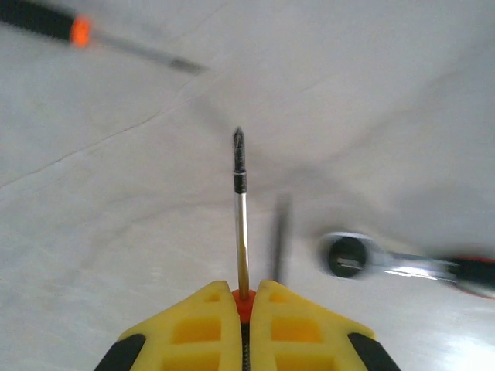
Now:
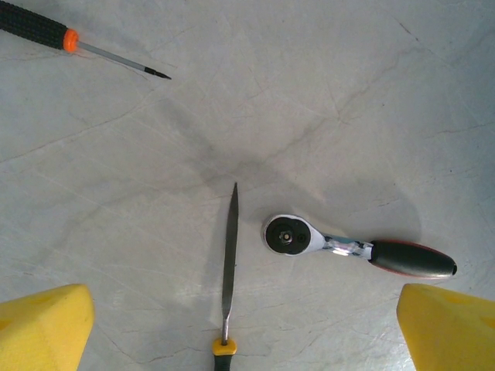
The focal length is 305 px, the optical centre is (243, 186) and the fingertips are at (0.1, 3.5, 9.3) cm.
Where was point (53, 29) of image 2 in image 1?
[60, 18]
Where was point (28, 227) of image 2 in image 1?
[53, 248]
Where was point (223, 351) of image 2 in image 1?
out of view
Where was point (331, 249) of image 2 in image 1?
[402, 270]
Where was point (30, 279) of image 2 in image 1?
[61, 300]
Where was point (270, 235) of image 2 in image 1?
[327, 255]
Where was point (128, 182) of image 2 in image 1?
[159, 196]
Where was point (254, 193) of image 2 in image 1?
[307, 205]
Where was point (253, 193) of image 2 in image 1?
[305, 205]
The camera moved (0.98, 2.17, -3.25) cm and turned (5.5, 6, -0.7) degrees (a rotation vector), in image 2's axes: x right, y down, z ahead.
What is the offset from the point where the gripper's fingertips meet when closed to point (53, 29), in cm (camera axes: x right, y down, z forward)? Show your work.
Match in image 1: (60, 18)
Lens distortion: small
With the camera's turn undone = (60, 18) rotated by (-5.5, -6, 0.7) degrees = (26, 42)
Shift in x = 26 - 53 = -27 px
Pixels from centre = 26 - 243 = -217 px
Depth = (focal length · move right - pixels from centre · move ahead) / shift = (305 · 0.98 - (-217) · (-3.25)) / (-27) = (298.9 - 705.25) / (-27) = -406.35 / (-27) = 15.1 cm
Right of the camera ≈ -9.6 cm
Down from the camera ≈ -7.9 cm
Offset = (right, down, depth) - fingertips = (-9.6, -7.9, 15.1) - (0.1, 3.5, 9.3) = (-9.7, -11.4, 5.8) cm
Would the fingertips close on that exact spot? no
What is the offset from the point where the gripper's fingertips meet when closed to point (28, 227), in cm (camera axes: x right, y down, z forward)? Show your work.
Match in image 1: (53, 248)
Lens distortion: small
With the camera's turn undone = (53, 248) rotated by (-5.5, -6, 0.7) degrees = (-1, 283)
Shift in y = 283 - 227 = 56 px
Pixels from centre = 283 - 186 = 97 px
Depth = (focal length · move down - pixels from centre · move ahead) / shift = (305 · 2.17 - 97 · (-3.25)) / 56 = (661.85 - (-315.25)) / 56 = 977.1 / 56 = 17.4 cm
Right of the camera = (x - centre x) · depth / focal length = (28 - 243) · 17.4 / 305 = -12.3 cm
Down from the camera = (y - centre y) · depth / focal length = (227 - 186) · 17.4 / 305 = 2.3 cm
Offset = (right, down, depth) - fingertips = (-12.3, 2.3, 17.4) - (0.1, 3.5, 9.3) = (-12.4, -1.2, 8.1) cm
Would the fingertips close on that exact spot? no
